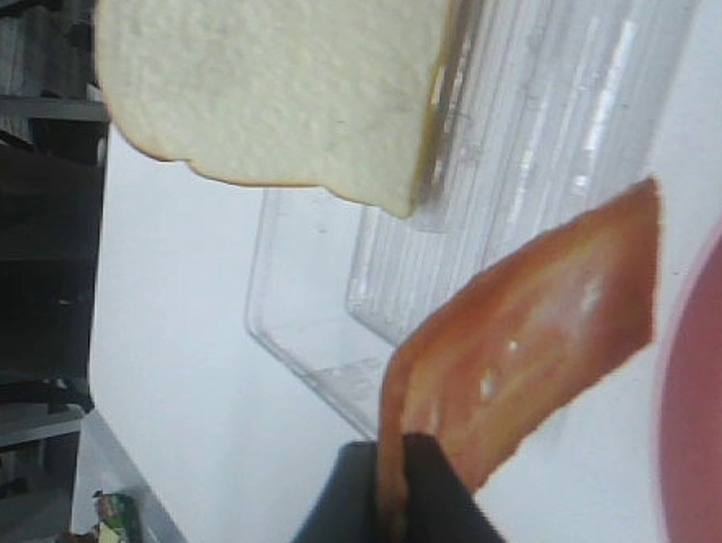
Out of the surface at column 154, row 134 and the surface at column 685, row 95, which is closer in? The surface at column 685, row 95
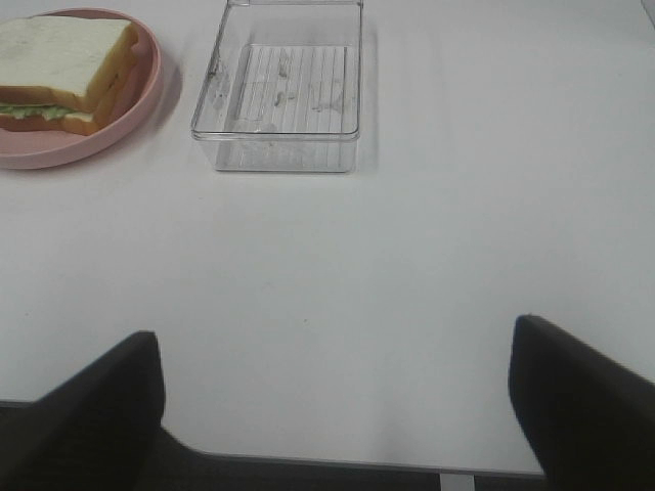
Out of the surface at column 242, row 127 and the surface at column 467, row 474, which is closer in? The surface at column 467, row 474
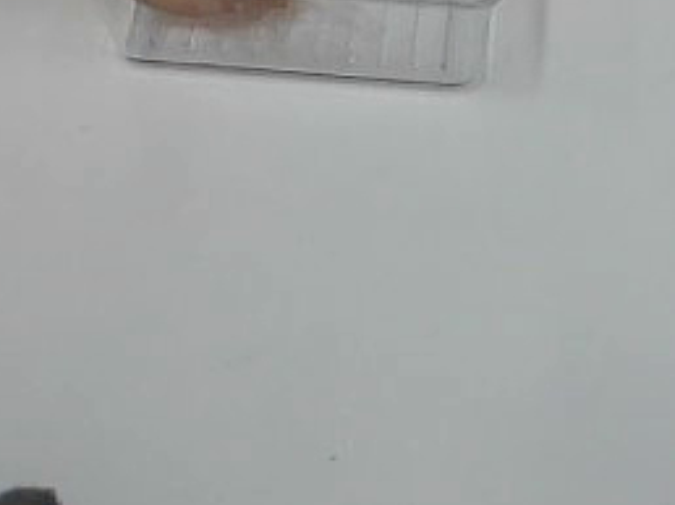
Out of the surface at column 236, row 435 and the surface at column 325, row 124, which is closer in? The surface at column 236, row 435
